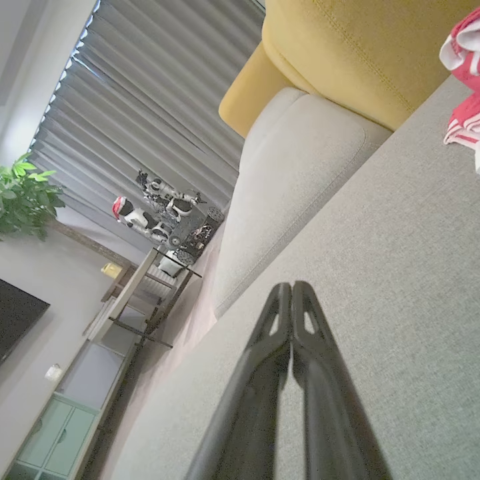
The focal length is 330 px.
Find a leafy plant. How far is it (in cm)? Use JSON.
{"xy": [17, 195], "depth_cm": 299.3}
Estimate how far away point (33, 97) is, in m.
3.320
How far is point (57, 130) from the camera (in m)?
3.541
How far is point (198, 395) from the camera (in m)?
0.425
